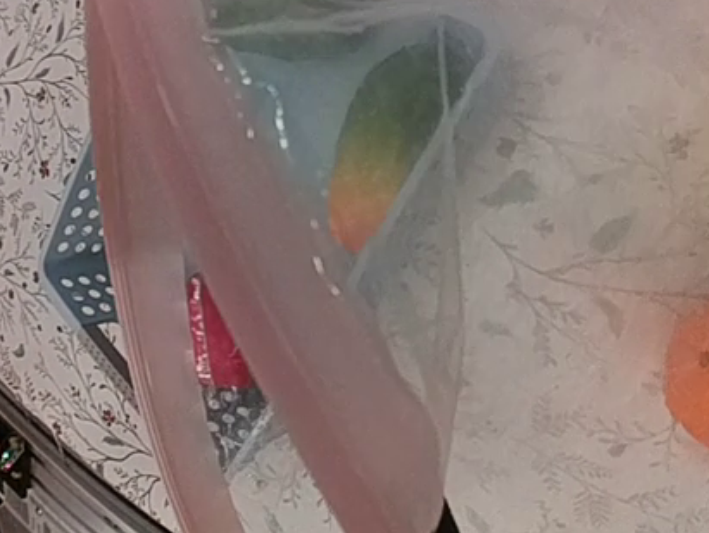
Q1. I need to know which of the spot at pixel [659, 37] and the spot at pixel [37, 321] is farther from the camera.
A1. The spot at pixel [37, 321]

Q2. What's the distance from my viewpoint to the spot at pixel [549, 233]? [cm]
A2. Approximately 29.7 centimetres

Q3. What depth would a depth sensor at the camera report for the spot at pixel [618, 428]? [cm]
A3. Approximately 29.1 centimetres

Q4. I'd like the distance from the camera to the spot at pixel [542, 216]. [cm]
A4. Approximately 29.8 centimetres

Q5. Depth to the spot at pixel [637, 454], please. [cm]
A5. Approximately 28.7 centimetres

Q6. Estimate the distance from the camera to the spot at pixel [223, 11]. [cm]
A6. Approximately 31.9 centimetres

